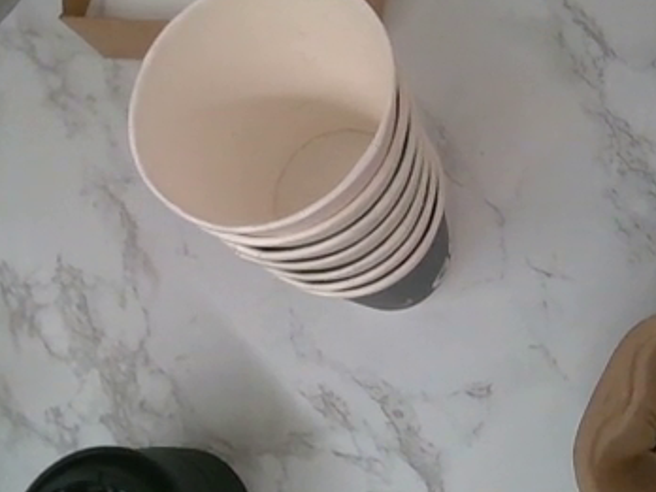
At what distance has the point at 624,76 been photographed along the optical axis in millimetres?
411

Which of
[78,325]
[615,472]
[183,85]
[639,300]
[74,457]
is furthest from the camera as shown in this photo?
[78,325]

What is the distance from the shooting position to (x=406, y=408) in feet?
1.315

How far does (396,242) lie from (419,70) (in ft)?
0.662

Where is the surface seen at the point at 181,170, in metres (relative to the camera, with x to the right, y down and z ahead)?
(-0.050, -0.026, 0.250)

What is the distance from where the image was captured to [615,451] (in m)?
0.305

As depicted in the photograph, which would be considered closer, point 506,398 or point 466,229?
point 506,398

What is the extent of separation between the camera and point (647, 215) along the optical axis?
0.389 meters

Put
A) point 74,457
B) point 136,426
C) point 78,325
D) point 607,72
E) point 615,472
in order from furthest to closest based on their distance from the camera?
point 78,325 → point 136,426 → point 607,72 → point 74,457 → point 615,472

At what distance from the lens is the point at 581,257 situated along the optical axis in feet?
1.292

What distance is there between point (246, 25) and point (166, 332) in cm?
25.3

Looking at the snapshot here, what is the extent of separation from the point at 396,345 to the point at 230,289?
10.8 centimetres

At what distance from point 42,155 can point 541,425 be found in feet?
1.245

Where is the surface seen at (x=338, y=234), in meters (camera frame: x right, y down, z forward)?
(0.003, -0.004, 0.244)

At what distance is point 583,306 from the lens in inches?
15.23

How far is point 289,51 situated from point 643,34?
0.804ft

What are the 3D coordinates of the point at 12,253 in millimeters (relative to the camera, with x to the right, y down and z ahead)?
(-222, 5, 510)

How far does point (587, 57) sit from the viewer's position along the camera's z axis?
16.57 inches

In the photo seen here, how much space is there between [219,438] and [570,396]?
0.193m

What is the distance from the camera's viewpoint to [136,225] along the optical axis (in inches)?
19.07

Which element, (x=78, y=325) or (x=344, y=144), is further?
(x=78, y=325)

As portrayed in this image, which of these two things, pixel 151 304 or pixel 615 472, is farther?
pixel 151 304

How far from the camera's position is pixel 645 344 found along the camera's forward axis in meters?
0.303
